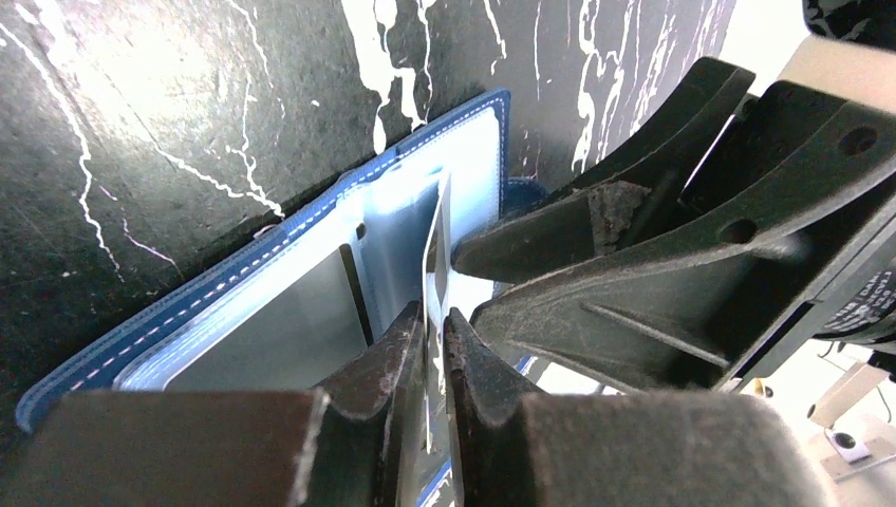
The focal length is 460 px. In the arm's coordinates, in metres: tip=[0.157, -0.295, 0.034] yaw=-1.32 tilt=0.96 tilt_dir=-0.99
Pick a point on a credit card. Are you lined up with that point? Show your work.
Credit card: at (443, 251)
Going straight down, the gripper lands at: (425, 308)
Error right in the image ≈ 0.021 m
Error up in the image ≈ 0.008 m
Image right, in the arm's axes = (cos(yaw), sin(yaw)) = (cos(-1.32), sin(-1.32)) = (0.248, -0.969)
Image up, in the arm's axes = (-sin(yaw), cos(yaw)) = (0.969, 0.248)
Move = error right × image right + error up × image up = 0.021 × (0.248, -0.969) + 0.008 × (0.969, 0.248) = (0.013, -0.018) m
Target = tip + move = (0.157, -0.295) + (0.013, -0.018) = (0.170, -0.313) m
Length of the move = √(0.013² + (-0.018)²) = 0.022 m
Lined up (within 0.02 m)? 0.022 ≥ 0.02, so no
